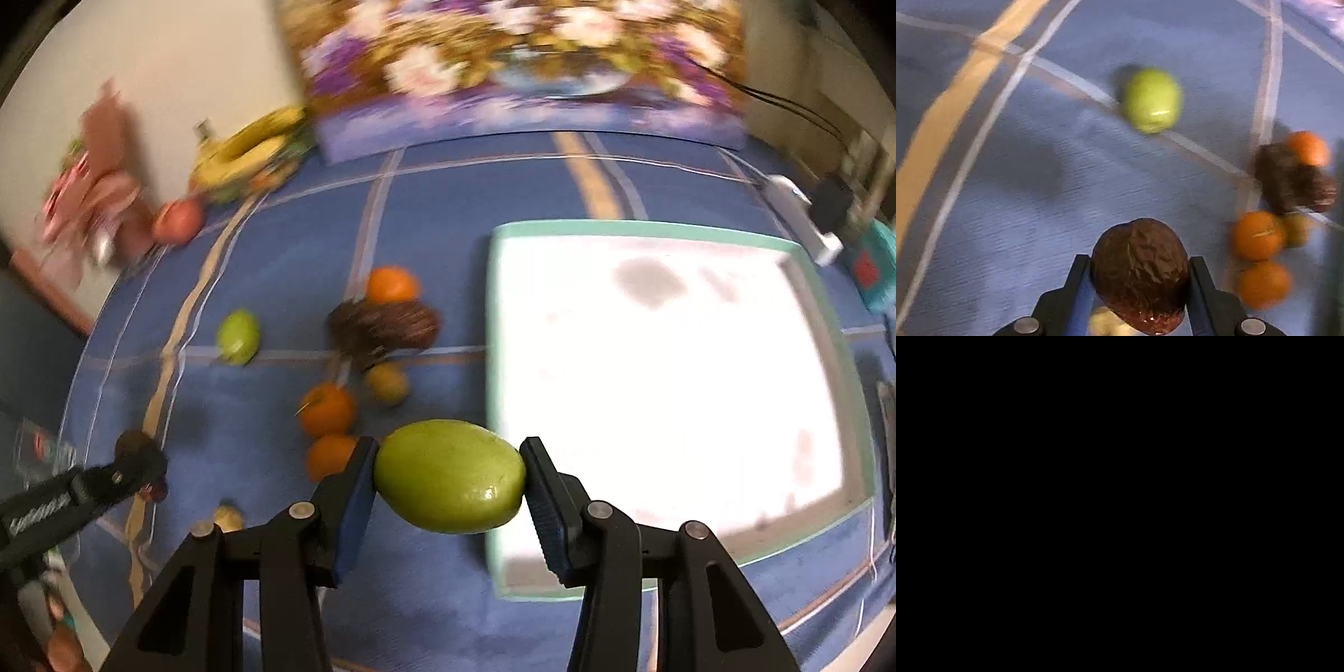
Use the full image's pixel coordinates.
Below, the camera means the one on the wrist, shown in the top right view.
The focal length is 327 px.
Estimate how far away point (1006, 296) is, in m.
0.163
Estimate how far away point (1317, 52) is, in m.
0.332
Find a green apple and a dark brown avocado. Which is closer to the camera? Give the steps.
Green apple: pixel (1151, 99), depth ≈ 20.4 cm
Dark brown avocado: pixel (1139, 273), depth ≈ 9.5 cm
Comparison: 9.5 < 20.4
Closer to the camera: dark brown avocado
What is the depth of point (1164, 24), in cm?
26.8
